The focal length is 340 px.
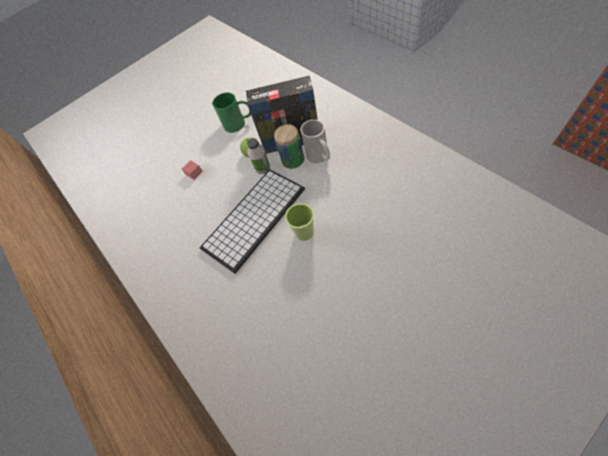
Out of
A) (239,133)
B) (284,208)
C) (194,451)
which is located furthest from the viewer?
(239,133)

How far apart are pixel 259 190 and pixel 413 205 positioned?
41.7 cm

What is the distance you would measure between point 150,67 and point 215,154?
0.60m

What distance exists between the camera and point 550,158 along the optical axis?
71.40 inches

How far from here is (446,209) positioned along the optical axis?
0.85m

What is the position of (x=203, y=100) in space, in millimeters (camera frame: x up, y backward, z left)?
(454, -1201, 356)

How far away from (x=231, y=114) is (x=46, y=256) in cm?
61.3

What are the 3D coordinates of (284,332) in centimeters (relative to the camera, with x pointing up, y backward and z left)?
(-23.6, -76.1, 4.4)

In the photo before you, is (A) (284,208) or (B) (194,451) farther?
(A) (284,208)

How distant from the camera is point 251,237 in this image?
87.5 centimetres

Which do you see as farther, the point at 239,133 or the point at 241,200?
the point at 239,133

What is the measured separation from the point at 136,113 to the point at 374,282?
40.83 inches

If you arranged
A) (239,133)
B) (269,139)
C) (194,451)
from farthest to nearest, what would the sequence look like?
(239,133), (269,139), (194,451)

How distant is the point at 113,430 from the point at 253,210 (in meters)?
0.57

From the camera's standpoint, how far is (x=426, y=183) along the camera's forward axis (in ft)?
2.94

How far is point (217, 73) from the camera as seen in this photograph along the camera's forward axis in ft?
4.15

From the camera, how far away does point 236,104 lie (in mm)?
1033

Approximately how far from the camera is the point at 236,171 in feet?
3.33

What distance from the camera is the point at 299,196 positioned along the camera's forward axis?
0.93 m

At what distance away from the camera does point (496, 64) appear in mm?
2215

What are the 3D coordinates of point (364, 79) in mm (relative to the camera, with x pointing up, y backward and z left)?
(1027, -2335, -417)

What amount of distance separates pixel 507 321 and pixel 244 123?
2.990 feet
